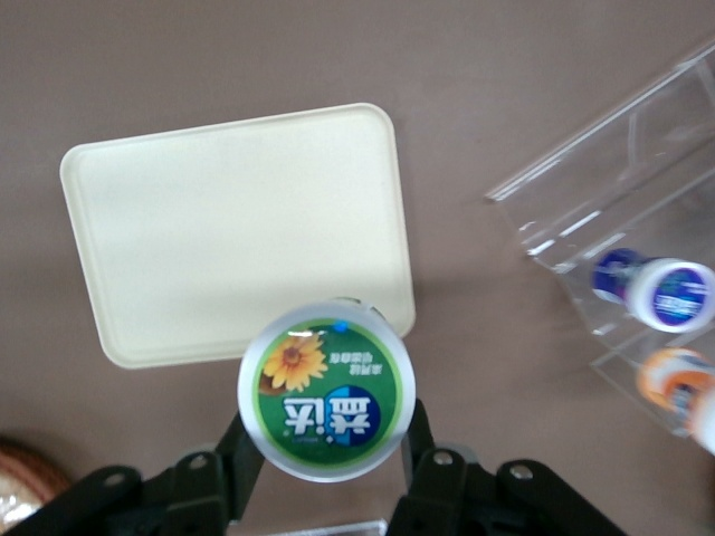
- Quick one: depth of the spot at pixel (187,283)?
- about 51 cm
- Calculate the distance from the spot at pixel (335,474) to the spot at pixel (190,412).
- about 46 cm
- Where along the depth axis is the orange-lidded canister @ (676,380), counting from the camera?
- about 31 cm
- distance from the spot at pixel (652,197) to the orange-lidded canister @ (676,380)?
- about 23 cm
- How far away does the spot at pixel (269,381) sit from the point where this was shot?
- about 13 cm
- What's the depth to the green gum @ (326,392)?
- about 13 cm
- what is distance of the spot at pixel (652,197) to the camera
- about 46 cm
